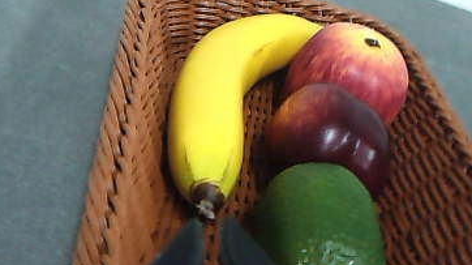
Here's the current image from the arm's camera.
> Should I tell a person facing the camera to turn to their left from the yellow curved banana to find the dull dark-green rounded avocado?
Yes
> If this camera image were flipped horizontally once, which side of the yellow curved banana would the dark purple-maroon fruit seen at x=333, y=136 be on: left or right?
Left
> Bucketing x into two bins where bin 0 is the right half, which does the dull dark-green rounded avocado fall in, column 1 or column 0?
Column 0
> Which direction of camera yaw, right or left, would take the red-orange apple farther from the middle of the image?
Left
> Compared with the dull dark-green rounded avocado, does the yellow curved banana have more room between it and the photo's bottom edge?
Yes
